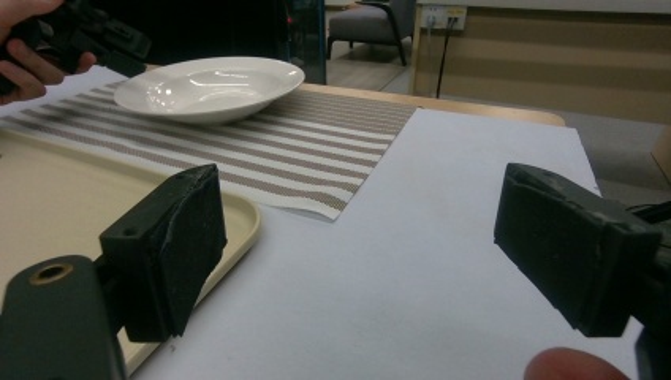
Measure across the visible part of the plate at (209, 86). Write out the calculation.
True size ≈ 20.5 cm
Opposite edges: (116, 90), (295, 90)
Size in pixels = 295 − 116 = 179 px
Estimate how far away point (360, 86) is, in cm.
273.6
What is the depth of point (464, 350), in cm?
16.1
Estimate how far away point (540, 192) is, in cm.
8.2
